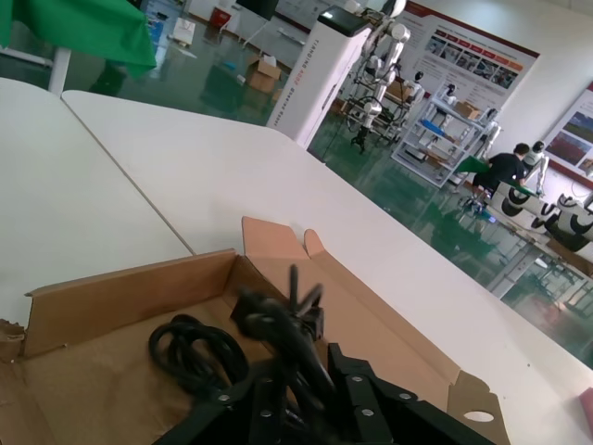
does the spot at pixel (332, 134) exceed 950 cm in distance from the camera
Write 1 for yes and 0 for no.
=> 0
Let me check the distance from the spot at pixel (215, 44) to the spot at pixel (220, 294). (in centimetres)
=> I get 635.6 cm.
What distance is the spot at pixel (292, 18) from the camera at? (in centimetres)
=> The camera is 607.5 cm from the spot at pixel (292, 18).
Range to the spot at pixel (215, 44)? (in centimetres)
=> Approximately 583.6 cm.
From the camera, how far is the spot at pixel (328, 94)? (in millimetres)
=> Roughly 2320 mm.
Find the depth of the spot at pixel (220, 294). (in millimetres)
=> 359 mm from the camera.
